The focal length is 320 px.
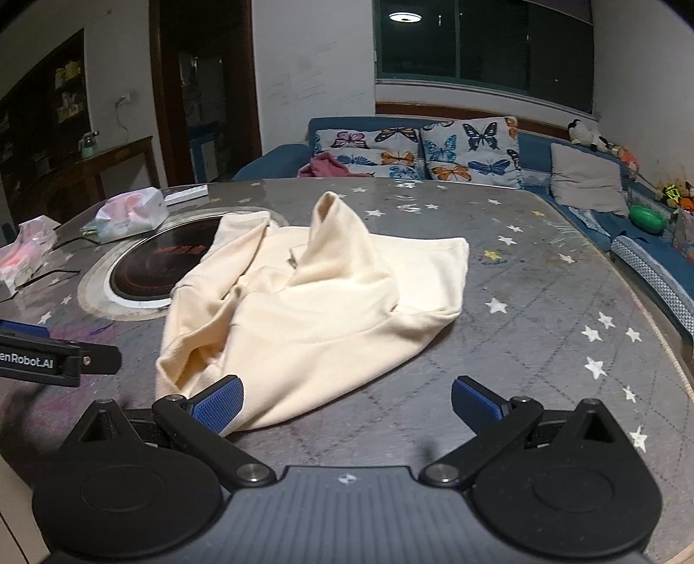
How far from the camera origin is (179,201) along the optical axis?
0.58 m

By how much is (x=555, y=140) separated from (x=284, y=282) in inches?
87.83

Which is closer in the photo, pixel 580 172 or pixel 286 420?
pixel 286 420

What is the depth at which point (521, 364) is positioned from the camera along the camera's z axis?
0.22 m

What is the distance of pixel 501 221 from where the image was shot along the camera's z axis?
0.45 metres

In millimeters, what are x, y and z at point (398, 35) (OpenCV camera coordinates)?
(423, -2166, 1952)

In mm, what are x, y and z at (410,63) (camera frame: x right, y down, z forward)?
(525, -1946, 2093)

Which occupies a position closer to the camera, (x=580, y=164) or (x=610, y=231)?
(x=610, y=231)

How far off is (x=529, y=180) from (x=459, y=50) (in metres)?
1.35

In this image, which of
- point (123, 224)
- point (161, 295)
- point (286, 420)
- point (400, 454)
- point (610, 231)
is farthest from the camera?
point (610, 231)

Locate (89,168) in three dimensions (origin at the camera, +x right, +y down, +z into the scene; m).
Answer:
(-1.659, -0.852, 1.443)

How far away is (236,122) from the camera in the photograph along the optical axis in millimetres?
3261

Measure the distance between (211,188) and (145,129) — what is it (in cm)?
212.5

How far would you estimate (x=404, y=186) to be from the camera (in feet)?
1.91

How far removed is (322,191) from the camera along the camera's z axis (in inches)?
22.24

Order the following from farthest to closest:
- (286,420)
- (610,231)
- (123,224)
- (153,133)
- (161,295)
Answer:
(153,133) > (610,231) > (123,224) > (161,295) > (286,420)

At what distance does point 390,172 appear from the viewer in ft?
5.29

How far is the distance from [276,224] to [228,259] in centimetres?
15.6

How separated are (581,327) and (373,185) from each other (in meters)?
0.46

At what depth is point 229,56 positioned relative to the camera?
2.85 metres

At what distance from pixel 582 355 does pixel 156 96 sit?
9.078ft

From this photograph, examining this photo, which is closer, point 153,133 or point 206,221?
point 206,221

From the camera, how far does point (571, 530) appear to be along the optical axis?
1.26 inches
